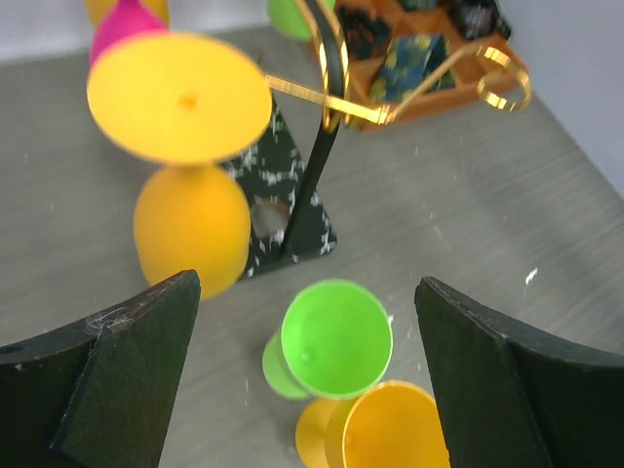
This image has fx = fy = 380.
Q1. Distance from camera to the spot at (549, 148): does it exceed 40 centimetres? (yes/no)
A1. Yes.

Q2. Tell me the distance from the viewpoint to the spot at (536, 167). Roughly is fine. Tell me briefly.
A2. Depth: 64 centimetres.

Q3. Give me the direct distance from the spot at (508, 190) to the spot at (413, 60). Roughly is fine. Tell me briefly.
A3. About 25 centimetres.

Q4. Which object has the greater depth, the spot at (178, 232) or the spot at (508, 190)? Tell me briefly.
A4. The spot at (508, 190) is more distant.

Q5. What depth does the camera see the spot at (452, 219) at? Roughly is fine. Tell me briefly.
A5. About 55 centimetres from the camera.

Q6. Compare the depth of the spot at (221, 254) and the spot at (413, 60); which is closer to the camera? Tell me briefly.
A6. I'd say the spot at (221, 254).

